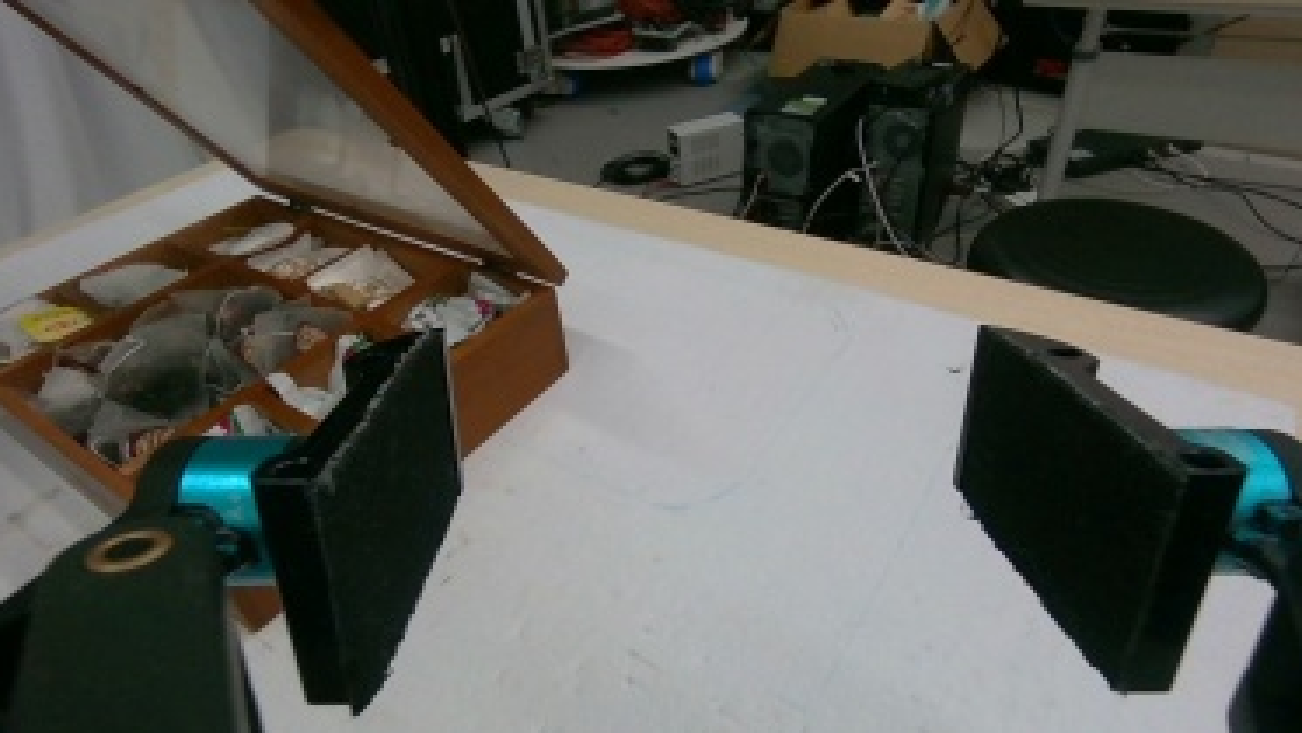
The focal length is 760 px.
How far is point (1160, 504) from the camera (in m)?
0.07
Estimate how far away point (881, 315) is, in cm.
42.3
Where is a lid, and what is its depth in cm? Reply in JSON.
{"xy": [322, 137], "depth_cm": 35.7}
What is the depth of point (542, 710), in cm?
26.0
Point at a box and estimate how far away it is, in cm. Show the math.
Position in the image: (902, 40)
Edges: (776, 38), (1000, 38)
Size in pixels = 1000 - 776 = 224 px
Physical size: about 69.9 cm
Distance from the camera = focal length * physical size / size in pixels = 760 * 69.9 / 224 = 237.2 cm
